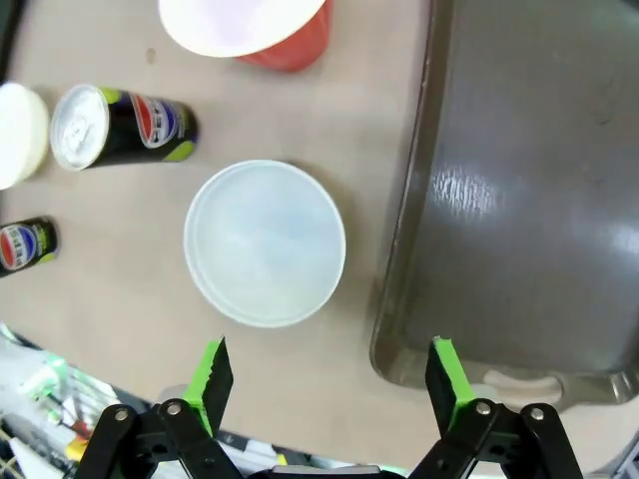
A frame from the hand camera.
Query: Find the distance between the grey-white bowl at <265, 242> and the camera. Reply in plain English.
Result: The camera depth at the grey-white bowl at <265, 242> is 281 millimeters.
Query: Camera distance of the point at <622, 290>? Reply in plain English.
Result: Along the camera's viewing axis, the point at <622, 290> is 236 millimeters out.
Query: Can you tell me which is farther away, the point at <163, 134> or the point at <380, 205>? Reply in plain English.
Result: Of the pair the point at <163, 134> and the point at <380, 205>, the one farther out is the point at <380, 205>.
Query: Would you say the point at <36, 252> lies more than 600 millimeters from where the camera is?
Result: No.
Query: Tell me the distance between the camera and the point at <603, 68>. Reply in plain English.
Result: The depth of the point at <603, 68> is 200 millimeters.
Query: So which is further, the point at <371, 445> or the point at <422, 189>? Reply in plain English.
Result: Comparing the point at <422, 189> and the point at <371, 445>, the more distant object is the point at <371, 445>.
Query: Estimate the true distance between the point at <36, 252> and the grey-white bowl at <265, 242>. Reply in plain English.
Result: The 3D distance between the point at <36, 252> and the grey-white bowl at <265, 242> comes to 244 millimeters.
